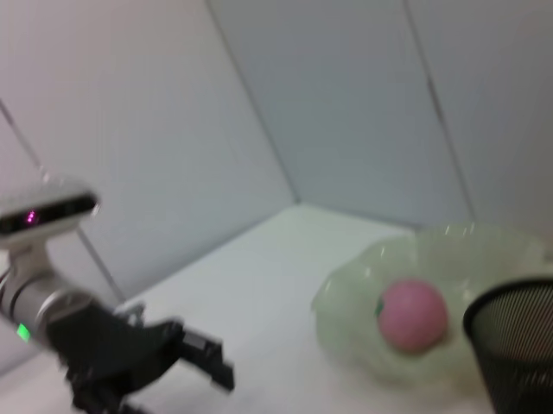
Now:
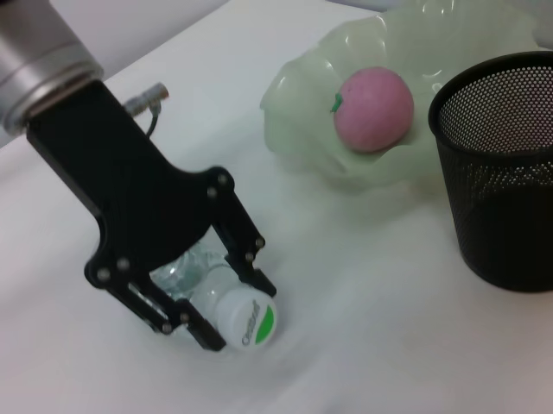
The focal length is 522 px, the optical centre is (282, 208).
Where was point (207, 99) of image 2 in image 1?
[259, 298]
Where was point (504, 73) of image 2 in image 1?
[525, 292]
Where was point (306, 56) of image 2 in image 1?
[350, 265]
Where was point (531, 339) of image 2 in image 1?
out of view
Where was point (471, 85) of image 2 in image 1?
[498, 300]
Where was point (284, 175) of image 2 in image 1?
[333, 371]
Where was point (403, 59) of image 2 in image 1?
[433, 271]
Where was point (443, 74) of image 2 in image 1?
[471, 285]
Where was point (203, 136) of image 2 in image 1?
[256, 332]
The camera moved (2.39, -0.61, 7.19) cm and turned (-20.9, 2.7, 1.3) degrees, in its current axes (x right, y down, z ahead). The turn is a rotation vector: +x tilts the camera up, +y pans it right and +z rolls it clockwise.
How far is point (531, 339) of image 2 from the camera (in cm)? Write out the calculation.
Same point in image 1: out of view, so can't triangulate
Depth ≈ 27.4 cm
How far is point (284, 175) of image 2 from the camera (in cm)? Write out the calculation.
Same point in image 1: (333, 371)
Lens distortion: small
Without the rotation = (333, 371) rotated by (20.9, -2.7, -1.3) degrees = (308, 174)
Disparity in x = 308 - 284 = 24 px
Pixels from centre = 308 - 282 = 26 px
Depth = (focal length · move right - pixels from centre · move ahead) / disparity = (522 · 2.39 - 26 · 7.19) / 24 = (1247.58 - 186.94) / 24 = 1060.64 / 24 = 44.2 cm
